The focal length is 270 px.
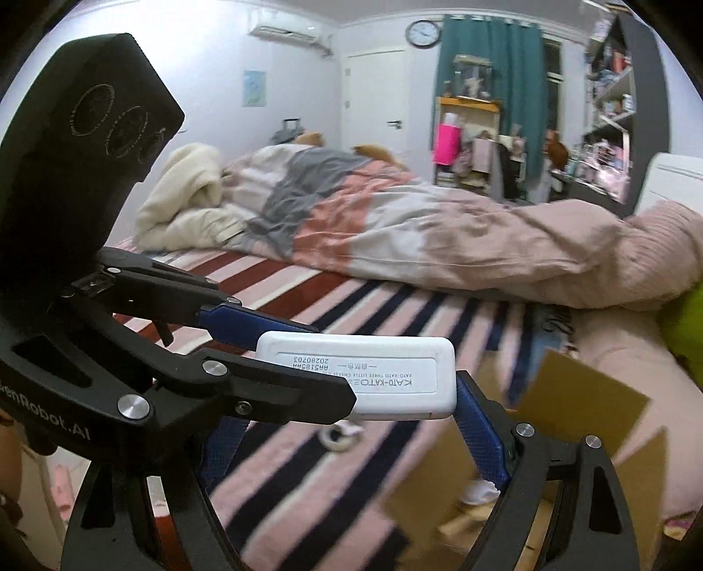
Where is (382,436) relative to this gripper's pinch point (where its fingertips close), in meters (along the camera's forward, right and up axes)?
(0.166, 0.036, -0.127)

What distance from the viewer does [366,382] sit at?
0.316 feet

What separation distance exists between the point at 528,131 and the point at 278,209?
255.1cm

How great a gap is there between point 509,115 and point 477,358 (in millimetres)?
2694

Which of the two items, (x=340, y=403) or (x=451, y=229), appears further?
(x=451, y=229)

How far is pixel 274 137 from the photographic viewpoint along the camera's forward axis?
2.12 m

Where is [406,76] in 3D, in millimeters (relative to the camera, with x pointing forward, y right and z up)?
(2235, 627, 2524)

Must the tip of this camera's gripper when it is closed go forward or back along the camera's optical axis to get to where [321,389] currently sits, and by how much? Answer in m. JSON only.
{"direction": "back", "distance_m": 0.056}

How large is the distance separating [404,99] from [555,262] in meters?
3.02

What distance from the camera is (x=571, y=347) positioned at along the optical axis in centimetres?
39.7

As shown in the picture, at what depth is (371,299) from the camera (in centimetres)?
53.5

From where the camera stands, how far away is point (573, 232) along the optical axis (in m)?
0.35

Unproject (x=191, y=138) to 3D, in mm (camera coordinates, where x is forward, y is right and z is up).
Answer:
(1669, -1328, 1351)

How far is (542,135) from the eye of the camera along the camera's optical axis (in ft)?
5.64

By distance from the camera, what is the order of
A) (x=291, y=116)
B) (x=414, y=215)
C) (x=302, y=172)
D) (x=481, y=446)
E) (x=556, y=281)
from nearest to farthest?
(x=481, y=446), (x=556, y=281), (x=414, y=215), (x=302, y=172), (x=291, y=116)

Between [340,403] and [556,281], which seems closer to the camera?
[340,403]

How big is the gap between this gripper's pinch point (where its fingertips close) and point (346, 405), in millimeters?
51

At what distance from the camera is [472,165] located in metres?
2.12

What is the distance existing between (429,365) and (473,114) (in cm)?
293.0

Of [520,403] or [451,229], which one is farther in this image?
[451,229]

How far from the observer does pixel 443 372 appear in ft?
0.32

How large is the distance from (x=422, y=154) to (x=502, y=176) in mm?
1390

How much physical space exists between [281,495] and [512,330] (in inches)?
18.62

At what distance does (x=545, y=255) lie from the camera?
1.291ft

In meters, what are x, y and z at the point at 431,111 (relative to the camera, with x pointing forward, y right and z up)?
(2.336, 0.875, 2.060)

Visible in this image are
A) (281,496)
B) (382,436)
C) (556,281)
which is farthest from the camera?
(556,281)

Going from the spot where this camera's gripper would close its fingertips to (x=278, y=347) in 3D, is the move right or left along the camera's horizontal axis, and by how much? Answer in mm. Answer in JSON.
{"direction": "left", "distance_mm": 29}
